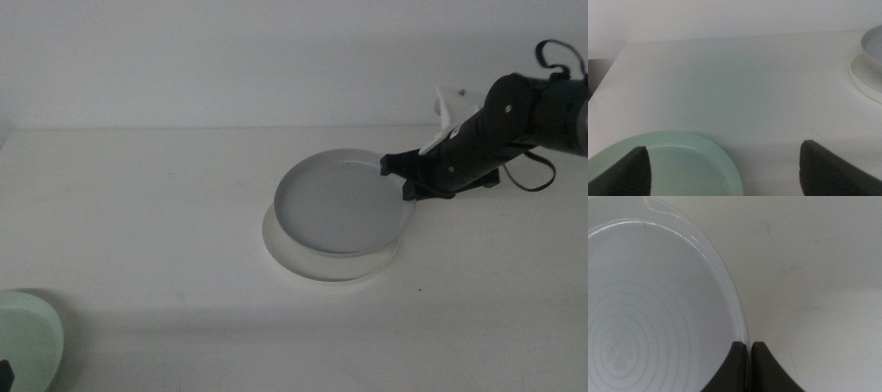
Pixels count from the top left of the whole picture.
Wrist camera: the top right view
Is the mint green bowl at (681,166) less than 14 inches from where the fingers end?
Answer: yes
